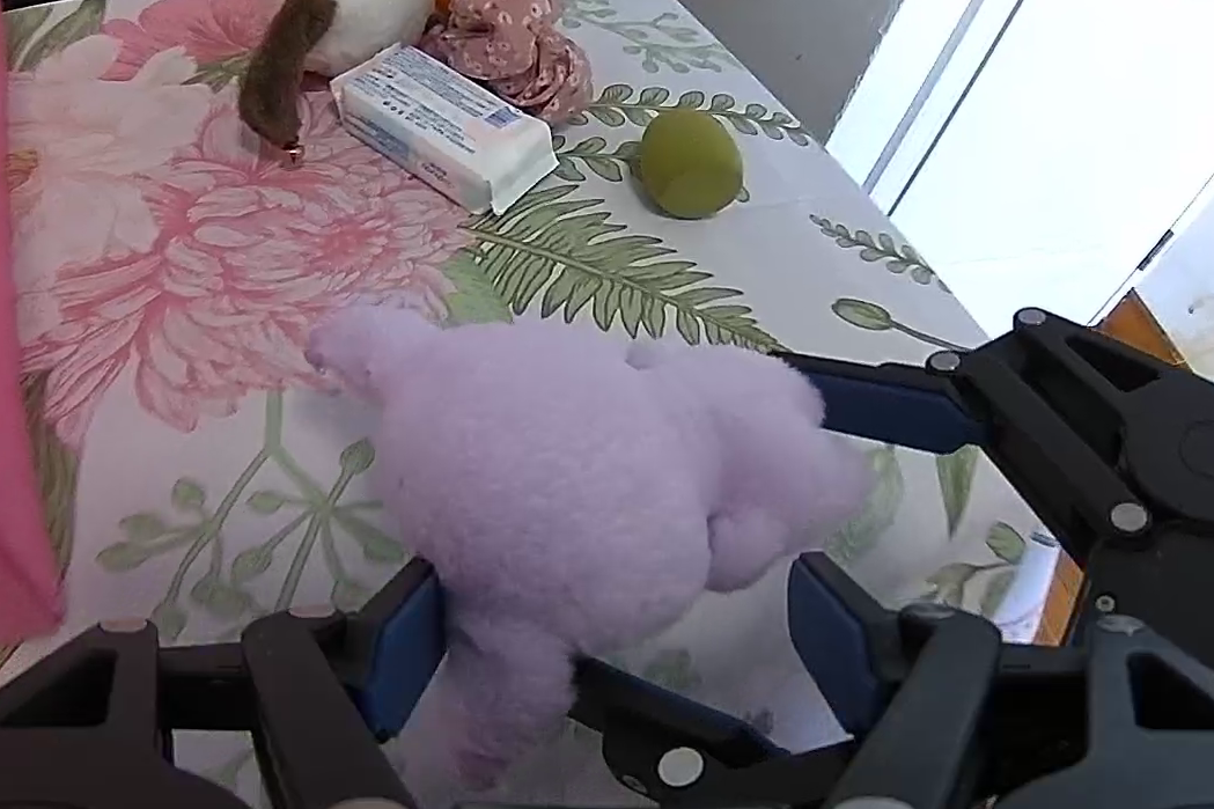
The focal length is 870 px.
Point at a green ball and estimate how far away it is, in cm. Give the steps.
Pixel: (690, 163)
Opposite edges: (660, 111), (712, 215)
Apparent span = √((712 − 660)² + (215 − 111)²) = 116 px
Actual span ≈ 4.8 cm
Distance = focal length × actual span ÷ apparent span = 870 × 4.8 ÷ 116 = 36.0 cm
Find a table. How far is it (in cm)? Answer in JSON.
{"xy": [722, 281], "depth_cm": 33.8}
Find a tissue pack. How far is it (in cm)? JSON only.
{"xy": [444, 125], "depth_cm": 31.5}
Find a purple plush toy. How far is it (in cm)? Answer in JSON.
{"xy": [595, 490], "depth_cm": 14.7}
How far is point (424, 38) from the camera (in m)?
0.358
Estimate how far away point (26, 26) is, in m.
0.320
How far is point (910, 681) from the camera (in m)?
0.085
